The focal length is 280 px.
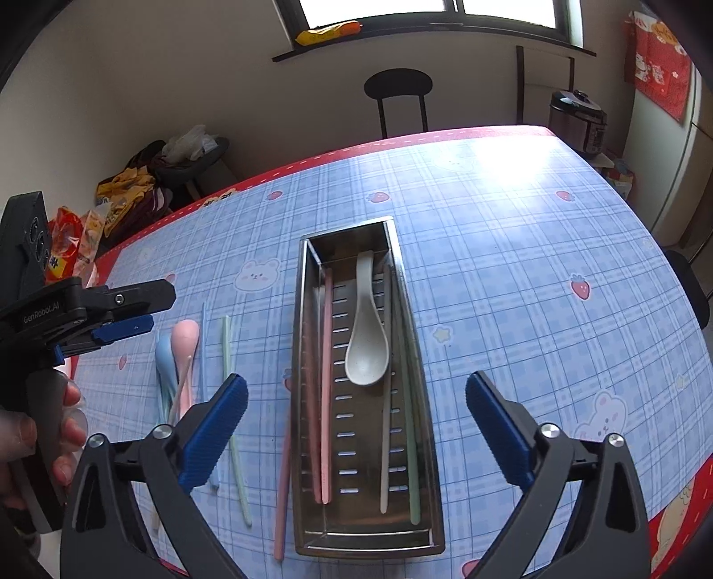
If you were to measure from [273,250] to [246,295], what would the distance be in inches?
2.78

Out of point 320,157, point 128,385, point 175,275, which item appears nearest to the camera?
point 128,385

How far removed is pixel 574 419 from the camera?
0.152 m

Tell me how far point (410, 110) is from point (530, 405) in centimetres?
115.0

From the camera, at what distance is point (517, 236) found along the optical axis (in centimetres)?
26.3

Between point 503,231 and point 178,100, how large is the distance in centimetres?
132.1

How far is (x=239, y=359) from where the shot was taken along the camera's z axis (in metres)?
0.262

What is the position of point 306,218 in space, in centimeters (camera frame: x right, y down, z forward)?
(-6.6, -10.5, 36.0)

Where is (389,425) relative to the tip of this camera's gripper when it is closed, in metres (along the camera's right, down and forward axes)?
(0.025, 0.063, 0.064)

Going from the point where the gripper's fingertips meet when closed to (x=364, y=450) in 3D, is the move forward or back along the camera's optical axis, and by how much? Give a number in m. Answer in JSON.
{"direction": "forward", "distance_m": 0.059}

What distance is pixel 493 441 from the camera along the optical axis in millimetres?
79

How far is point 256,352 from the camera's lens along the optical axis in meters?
0.262

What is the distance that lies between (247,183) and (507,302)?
49.0 centimetres

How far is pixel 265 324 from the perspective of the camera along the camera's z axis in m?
0.278

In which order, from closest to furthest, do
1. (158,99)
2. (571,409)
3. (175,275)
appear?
(571,409), (175,275), (158,99)

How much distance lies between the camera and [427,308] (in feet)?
0.803

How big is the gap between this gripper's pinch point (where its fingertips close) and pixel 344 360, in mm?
108

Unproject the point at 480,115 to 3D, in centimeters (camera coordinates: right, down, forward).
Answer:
(58.4, -84.7, 97.7)

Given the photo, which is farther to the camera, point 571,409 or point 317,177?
point 317,177

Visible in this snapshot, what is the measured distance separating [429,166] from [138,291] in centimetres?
39.1

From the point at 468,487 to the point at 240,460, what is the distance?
194 millimetres

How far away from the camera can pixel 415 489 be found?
6.24 inches

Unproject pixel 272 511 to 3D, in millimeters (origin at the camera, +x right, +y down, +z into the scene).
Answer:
(-70, 182, 170)

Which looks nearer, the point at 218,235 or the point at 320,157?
the point at 218,235

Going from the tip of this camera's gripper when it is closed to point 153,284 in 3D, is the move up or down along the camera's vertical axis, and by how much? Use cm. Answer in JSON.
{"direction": "up", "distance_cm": 4.3}

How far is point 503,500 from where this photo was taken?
138 millimetres
